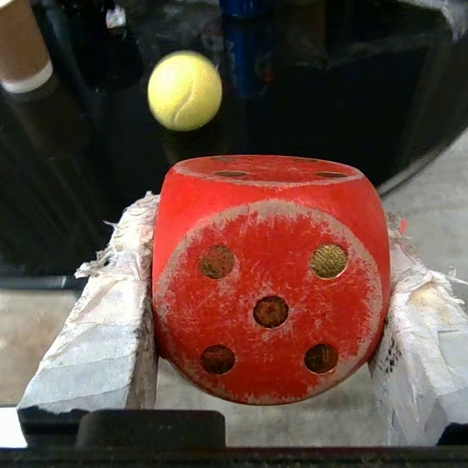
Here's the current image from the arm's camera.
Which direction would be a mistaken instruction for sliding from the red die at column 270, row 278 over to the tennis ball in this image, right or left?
right

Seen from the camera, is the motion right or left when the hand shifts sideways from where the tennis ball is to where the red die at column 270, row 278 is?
right

